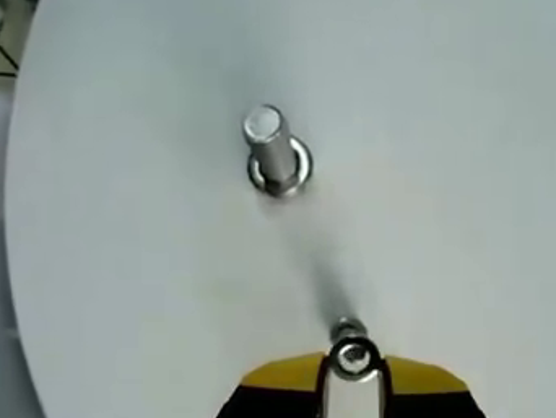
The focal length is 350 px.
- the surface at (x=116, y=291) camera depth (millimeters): 202
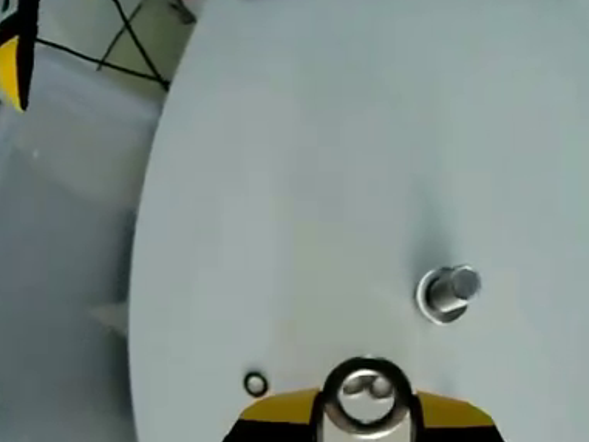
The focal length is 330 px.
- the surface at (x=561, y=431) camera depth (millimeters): 141
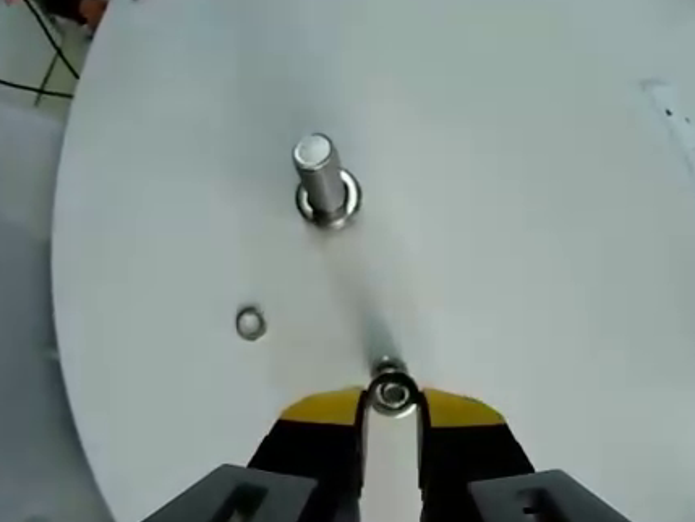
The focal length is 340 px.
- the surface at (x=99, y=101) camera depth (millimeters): 247
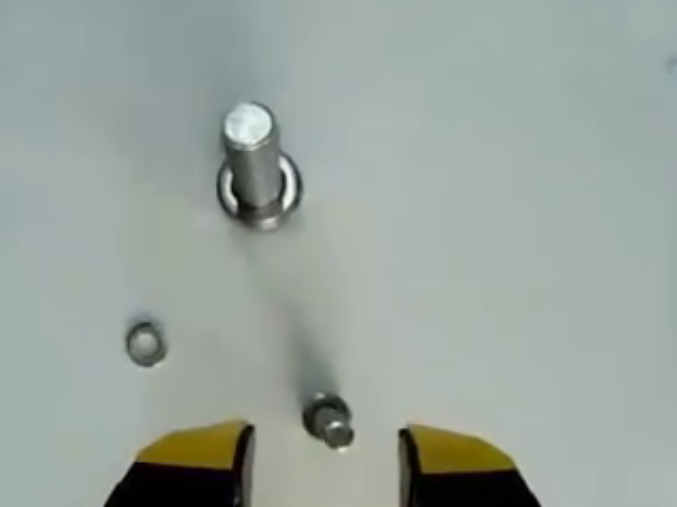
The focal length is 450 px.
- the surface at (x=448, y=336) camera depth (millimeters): 194
